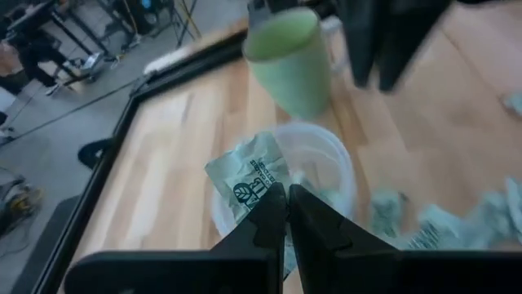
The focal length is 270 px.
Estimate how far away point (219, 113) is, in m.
0.422
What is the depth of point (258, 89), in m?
0.415
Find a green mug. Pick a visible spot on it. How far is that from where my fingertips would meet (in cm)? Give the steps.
Where the fingertips would meet: pixel (287, 197), depth ≈ 11.0 cm
Green mug: pixel (285, 52), depth ≈ 25.2 cm
Forward = object depth - fingertip depth = 25.2 - 11.0 = 14.2 cm
Right of the fingertips ≈ 1.1 cm
Down from the fingertips ≈ -11.3 cm
Total distance = √(forward² + right² + down²) = √(14.2² + 1.1² + (-11.3)²) = 18.2 cm
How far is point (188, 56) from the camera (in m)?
0.562
